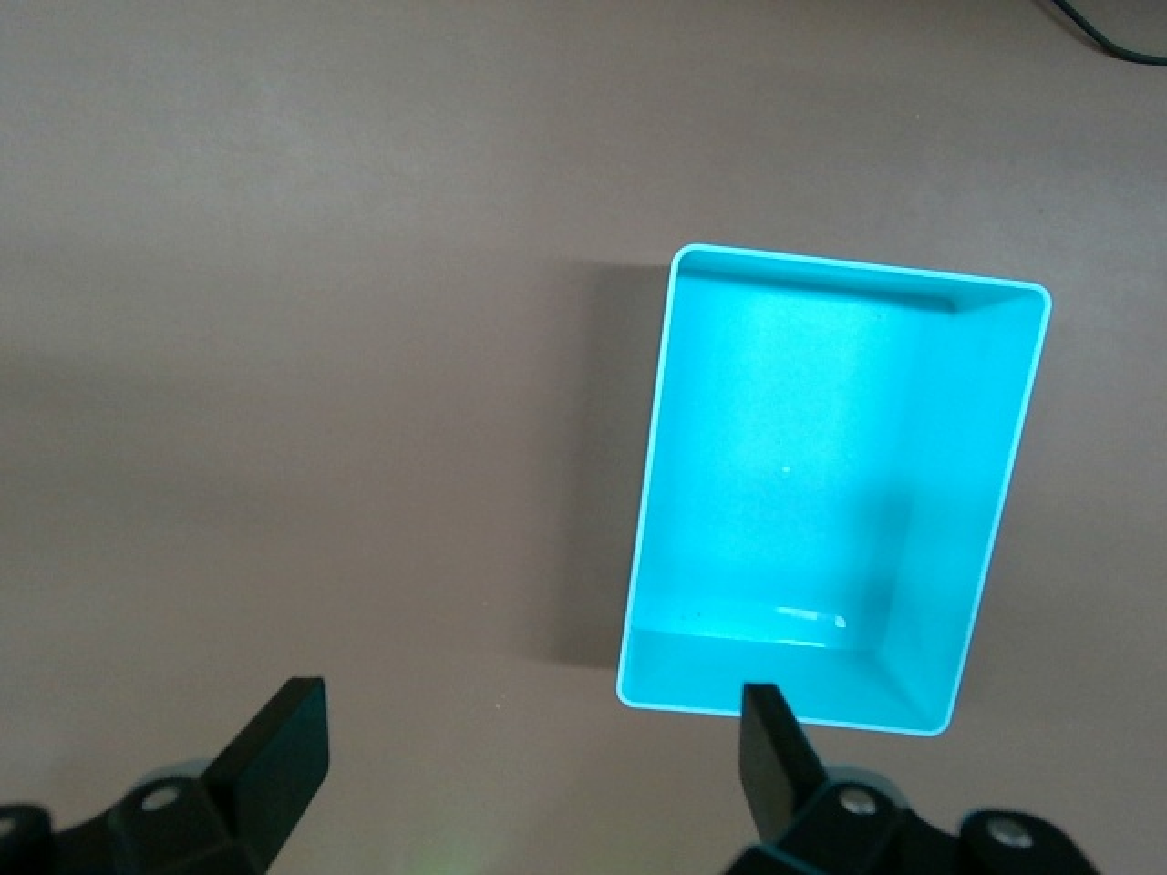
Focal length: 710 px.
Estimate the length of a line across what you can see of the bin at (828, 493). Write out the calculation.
Real size ≈ 25.0 cm
Edges: (645, 470), (1000, 517)
Apparent size = √((1000 − 645)² + (517 − 470)²) = 358 px
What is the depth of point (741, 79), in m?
0.51
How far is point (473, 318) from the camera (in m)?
0.55
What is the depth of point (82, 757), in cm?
62.9
